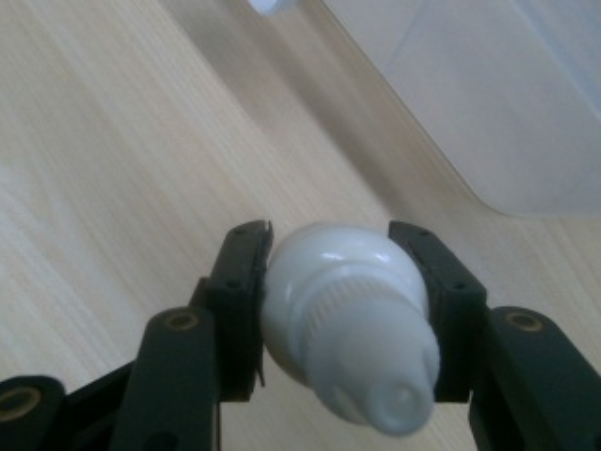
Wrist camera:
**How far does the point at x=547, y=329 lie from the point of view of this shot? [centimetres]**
It's roughly 6.8 cm from the lens.

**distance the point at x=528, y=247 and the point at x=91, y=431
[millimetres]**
It's about 182 mm.

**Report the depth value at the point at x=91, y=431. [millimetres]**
Around 59 mm.

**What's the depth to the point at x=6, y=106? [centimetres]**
I'd say 17.2 cm.

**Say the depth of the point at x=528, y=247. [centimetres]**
Somewhere near 18.3 cm.

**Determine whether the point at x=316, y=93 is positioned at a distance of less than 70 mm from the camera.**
No.

